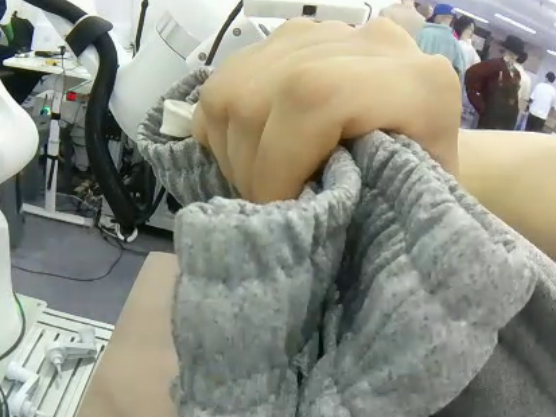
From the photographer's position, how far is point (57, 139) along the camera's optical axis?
2.489m

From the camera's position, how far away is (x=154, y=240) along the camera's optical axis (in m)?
2.640

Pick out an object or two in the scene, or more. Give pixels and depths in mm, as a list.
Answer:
- gathered waistband [373, 334]: 76 mm

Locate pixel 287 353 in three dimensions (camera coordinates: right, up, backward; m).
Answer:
(0.002, -0.024, -0.079)

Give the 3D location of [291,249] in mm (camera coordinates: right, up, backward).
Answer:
(2, -6, -77)

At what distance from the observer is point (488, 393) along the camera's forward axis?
0.080m

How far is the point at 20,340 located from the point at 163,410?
1.188ft

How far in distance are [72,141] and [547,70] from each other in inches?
202.77

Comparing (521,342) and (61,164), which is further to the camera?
(61,164)

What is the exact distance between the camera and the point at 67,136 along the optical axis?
2.607 m

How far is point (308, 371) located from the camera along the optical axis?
8.4 centimetres

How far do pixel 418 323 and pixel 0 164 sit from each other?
68.3cm

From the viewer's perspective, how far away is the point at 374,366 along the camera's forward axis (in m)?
0.073

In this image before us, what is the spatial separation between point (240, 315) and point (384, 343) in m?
0.023

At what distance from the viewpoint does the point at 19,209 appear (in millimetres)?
2195

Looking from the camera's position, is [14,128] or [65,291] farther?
[65,291]

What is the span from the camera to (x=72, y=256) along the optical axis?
227.9 centimetres
